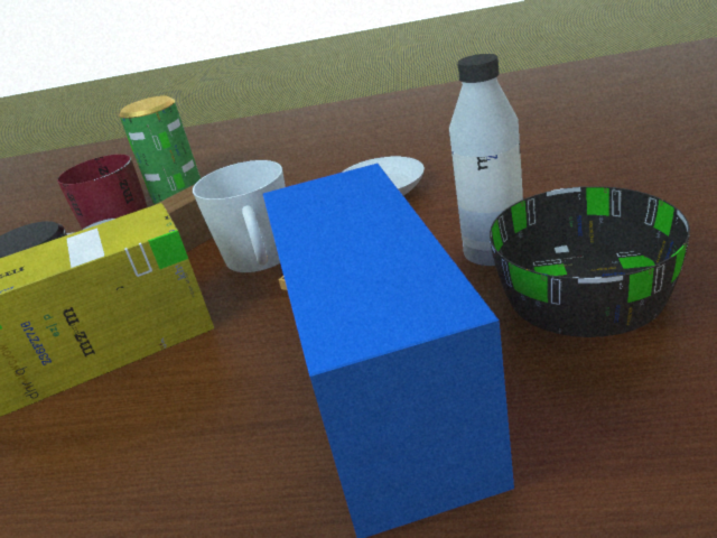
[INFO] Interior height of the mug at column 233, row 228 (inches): 3.0
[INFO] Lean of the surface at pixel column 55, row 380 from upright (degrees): 0
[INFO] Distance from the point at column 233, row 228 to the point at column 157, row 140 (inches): 9.1
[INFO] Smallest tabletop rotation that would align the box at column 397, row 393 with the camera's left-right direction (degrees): 77
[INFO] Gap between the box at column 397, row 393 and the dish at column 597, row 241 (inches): 2.3
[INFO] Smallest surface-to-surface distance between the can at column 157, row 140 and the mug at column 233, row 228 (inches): 6.0
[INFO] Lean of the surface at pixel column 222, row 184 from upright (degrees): 5
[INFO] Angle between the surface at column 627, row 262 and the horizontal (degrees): 0
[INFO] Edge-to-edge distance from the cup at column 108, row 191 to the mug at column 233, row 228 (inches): 6.7
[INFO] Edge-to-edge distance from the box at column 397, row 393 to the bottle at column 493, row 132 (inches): 2.7
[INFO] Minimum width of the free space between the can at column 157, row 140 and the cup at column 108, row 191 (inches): 0.2
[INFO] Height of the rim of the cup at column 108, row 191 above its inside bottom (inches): 2.4
